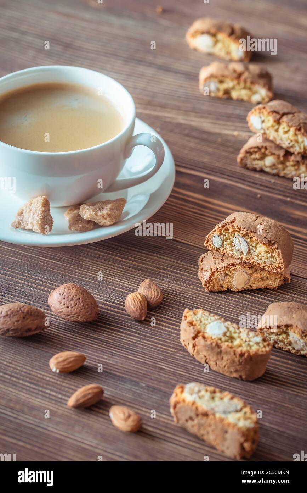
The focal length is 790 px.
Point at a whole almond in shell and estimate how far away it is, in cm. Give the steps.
Location: (73, 303)
Edge pixels: (49, 294), (97, 312)
Apparent size = √((97 - 49)² + (312 - 294)²) = 51 px
Actual size ≈ 3.2 cm
Distance = focal length · actual size / apparent size = 790 · 3.2 / 51 = 49.6 cm
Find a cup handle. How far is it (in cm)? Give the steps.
Location: (145, 174)
Edge pixels: (116, 191), (157, 137)
Apparent size = √((157 - 116)² + (191 - 137)²) = 68 px
Actual size ≈ 4.6 cm
Distance = focal length · actual size / apparent size = 790 · 4.6 / 68 = 53.4 cm
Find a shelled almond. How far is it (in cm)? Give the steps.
Location: (66, 361)
Edge pixels: (49, 365), (85, 357)
Apparent size = √((85 - 49)² + (365 - 357)²) = 37 px
Actual size ≈ 2.2 cm
Distance = focal length · actual size / apparent size = 790 · 2.2 / 37 = 47.0 cm
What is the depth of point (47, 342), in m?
0.480
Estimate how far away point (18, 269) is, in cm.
52.1
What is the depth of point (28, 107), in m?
0.549
